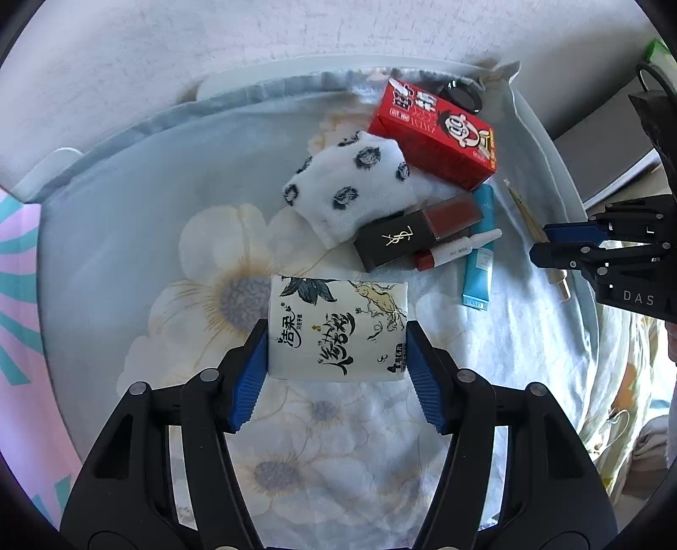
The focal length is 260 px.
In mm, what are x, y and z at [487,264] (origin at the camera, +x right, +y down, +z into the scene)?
(125, -10, 190)

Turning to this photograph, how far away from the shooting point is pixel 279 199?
0.587ft

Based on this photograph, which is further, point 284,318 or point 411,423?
point 411,423

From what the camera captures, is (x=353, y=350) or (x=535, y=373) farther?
(x=535, y=373)

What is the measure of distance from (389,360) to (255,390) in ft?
0.183

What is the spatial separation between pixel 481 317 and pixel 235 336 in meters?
0.192

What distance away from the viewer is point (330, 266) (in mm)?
178

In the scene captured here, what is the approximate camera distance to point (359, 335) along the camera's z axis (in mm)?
106

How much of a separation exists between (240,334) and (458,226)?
0.572 ft

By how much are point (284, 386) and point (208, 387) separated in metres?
0.099

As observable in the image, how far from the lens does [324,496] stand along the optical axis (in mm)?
143

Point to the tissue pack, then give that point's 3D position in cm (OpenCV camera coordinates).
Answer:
(339, 328), at (0.1, 2.1, 10.6)

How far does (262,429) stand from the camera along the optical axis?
0.150 m

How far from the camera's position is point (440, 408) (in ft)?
0.209

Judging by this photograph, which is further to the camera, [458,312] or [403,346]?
[458,312]

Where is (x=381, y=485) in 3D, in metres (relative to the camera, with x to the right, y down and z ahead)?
(0.034, 0.161, 0.149)

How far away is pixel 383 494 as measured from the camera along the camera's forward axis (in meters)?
0.147

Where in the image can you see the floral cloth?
[127,237]

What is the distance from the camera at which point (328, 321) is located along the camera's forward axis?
0.350ft
